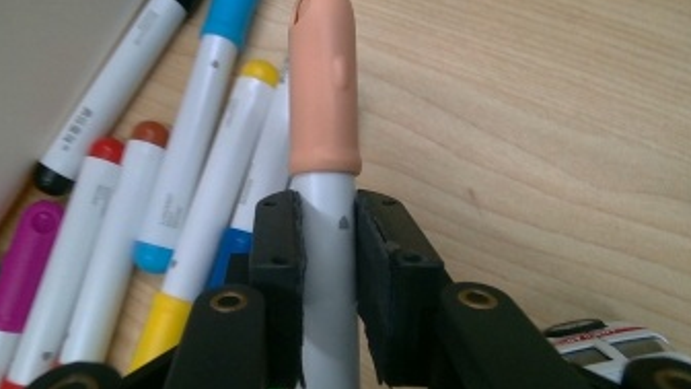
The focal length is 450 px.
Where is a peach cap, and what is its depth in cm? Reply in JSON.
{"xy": [323, 83], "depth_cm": 9.5}
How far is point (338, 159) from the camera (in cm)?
9.3
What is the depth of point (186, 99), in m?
0.16
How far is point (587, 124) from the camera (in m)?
0.15
